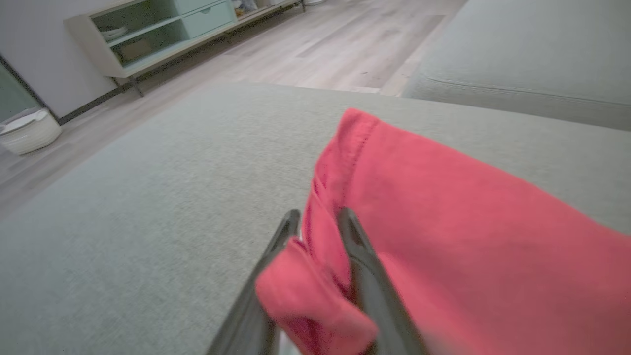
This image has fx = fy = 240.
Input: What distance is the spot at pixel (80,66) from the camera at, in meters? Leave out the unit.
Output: 1.563
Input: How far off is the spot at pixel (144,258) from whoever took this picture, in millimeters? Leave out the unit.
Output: 184
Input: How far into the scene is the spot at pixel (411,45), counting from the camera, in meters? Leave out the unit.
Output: 1.383
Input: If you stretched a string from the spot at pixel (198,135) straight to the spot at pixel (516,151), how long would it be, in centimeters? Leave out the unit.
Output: 32.7
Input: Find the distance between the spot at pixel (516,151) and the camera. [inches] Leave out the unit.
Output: 7.5
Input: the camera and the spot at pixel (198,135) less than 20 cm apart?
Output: no
